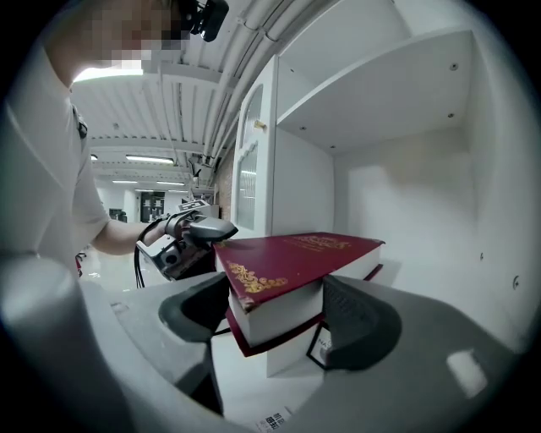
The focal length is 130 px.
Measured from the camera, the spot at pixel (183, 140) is 235 cm away.
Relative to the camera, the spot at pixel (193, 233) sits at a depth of 17 cm.
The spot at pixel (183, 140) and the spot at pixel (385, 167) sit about 353 cm from each other.
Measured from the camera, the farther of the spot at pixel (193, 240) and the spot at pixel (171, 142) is the spot at pixel (171, 142).
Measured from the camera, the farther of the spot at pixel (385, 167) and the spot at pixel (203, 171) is the spot at pixel (203, 171).
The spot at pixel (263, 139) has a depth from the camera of 28 cm.
